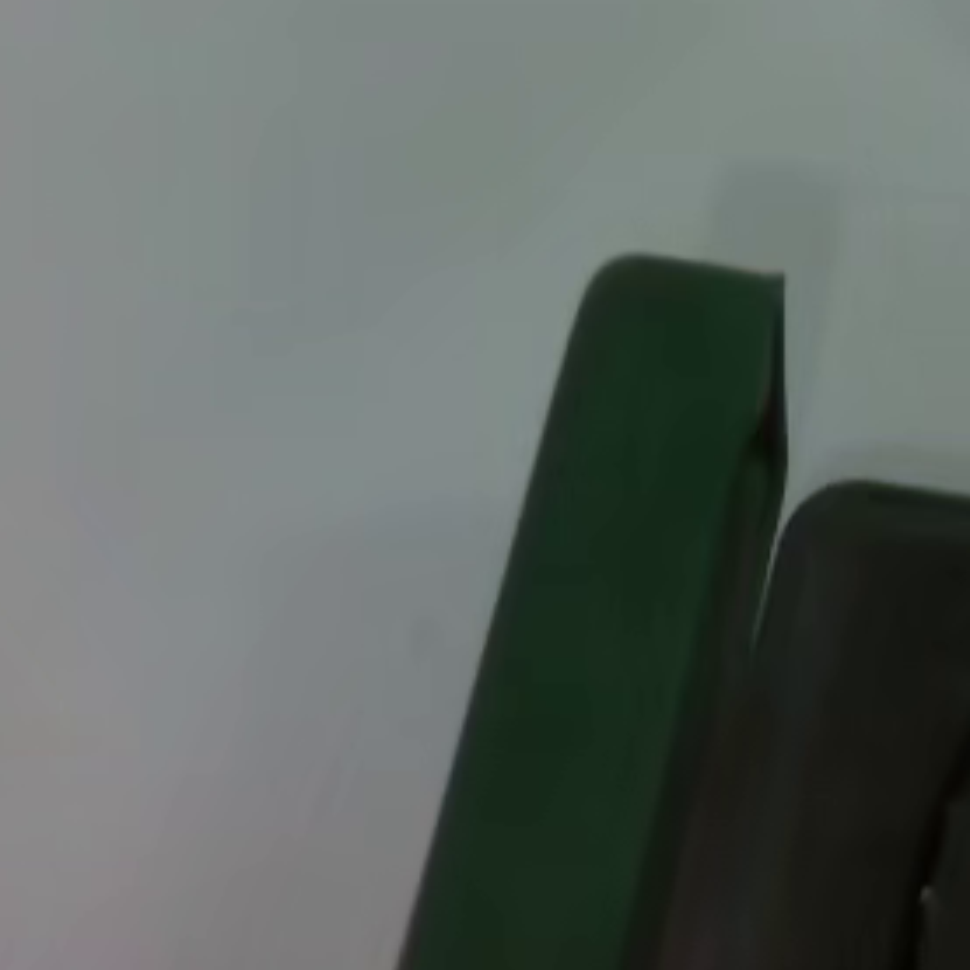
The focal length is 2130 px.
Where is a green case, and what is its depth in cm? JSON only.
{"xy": [653, 499], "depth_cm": 17.3}
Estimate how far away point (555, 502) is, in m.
0.17
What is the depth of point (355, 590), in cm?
26.5
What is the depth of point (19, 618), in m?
0.28
